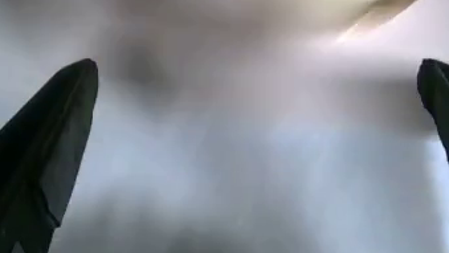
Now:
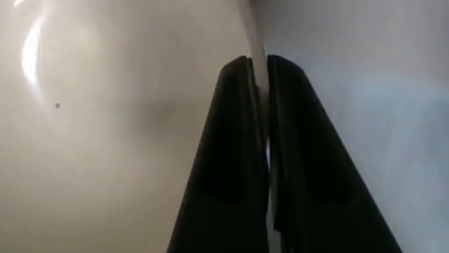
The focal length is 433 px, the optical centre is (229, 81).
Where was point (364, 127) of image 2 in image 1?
[276, 181]
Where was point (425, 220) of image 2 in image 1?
out of view
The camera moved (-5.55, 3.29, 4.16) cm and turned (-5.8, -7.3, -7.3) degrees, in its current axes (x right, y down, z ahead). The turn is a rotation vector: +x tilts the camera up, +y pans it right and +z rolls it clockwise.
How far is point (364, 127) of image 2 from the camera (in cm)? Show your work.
Match in image 1: (276, 181)
Lens distortion: small
With the camera's turn undone = (276, 181) rotated by (5.8, 7.3, 7.3) degrees = (321, 146)
Shift in x = 321 - 364 = -43 px
Pixels from centre = 321 - 229 = 92 px
Depth = (focal length * move right - pixels from centre * move ahead) / shift = (433 * (-5.55) - 92 * 4.16) / (-43) = (-2403.15 - 382.72) / (-43) = -2785.87 / (-43) = 64.8 cm
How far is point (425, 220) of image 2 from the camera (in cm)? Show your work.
Match in image 1: out of view, so can't triangulate
Depth: about 59.8 cm
